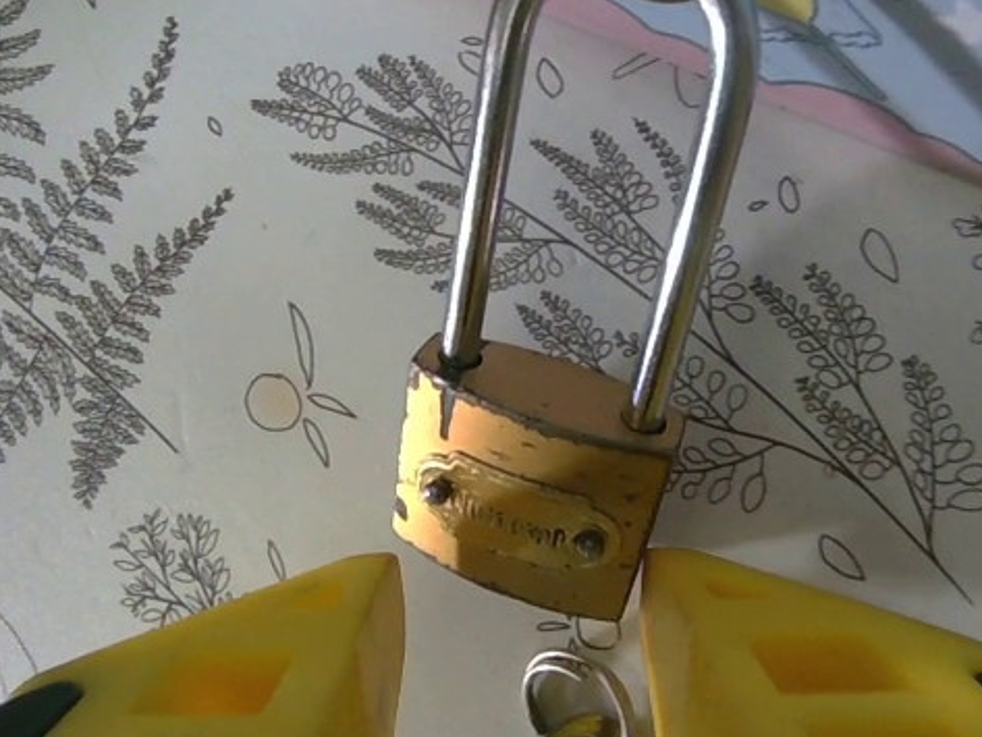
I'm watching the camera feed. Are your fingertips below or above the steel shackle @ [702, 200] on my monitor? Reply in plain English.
The fingertips appear below the steel shackle @ [702, 200] in the photo.
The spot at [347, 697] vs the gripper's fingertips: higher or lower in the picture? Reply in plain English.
The spot at [347, 697] is lower in the picture.
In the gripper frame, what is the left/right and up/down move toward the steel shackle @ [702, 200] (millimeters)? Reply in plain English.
16mm right and 48mm up.
